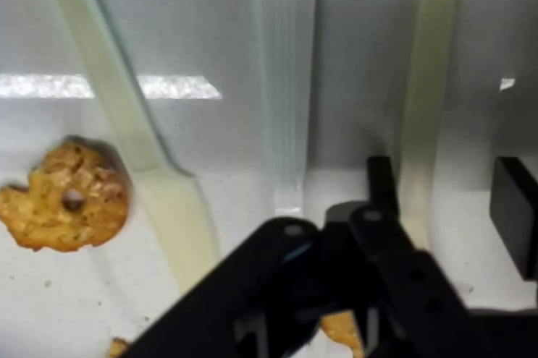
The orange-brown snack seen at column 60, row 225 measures 3 centimetres across.
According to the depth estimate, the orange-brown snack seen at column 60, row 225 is 16 centimetres from the camera.
